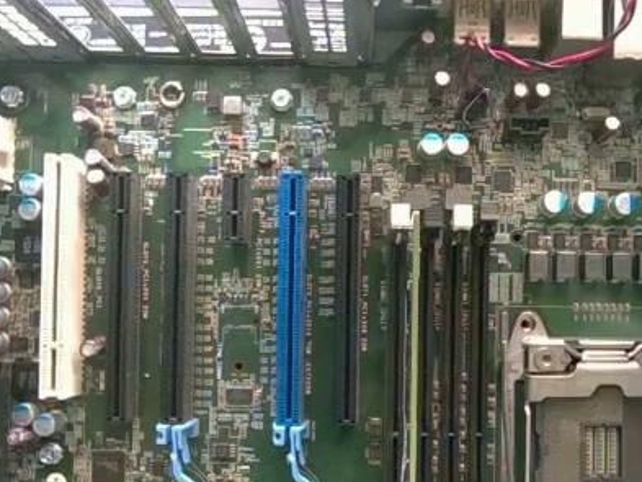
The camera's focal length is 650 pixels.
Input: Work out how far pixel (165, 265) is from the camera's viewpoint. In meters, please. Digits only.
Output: 0.243
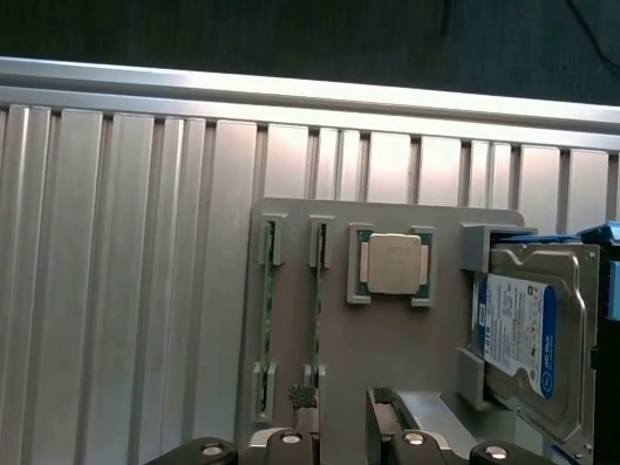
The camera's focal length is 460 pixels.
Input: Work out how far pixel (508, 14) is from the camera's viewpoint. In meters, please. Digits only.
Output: 1.232
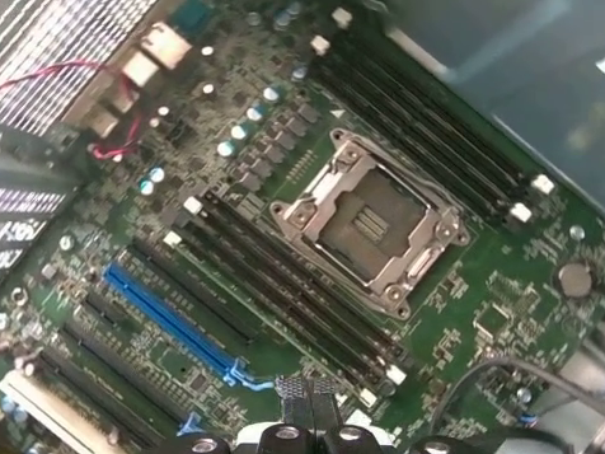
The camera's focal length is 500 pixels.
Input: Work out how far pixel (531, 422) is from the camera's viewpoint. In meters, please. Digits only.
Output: 0.285
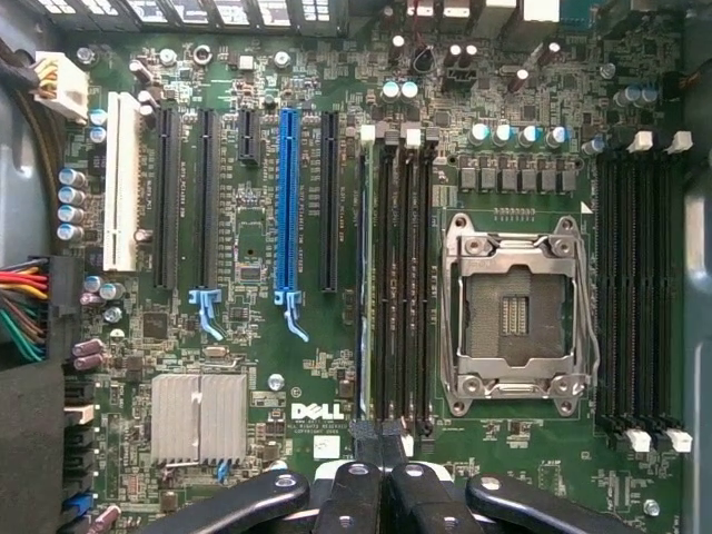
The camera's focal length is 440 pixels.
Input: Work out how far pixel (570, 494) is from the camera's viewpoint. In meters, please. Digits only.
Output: 0.226
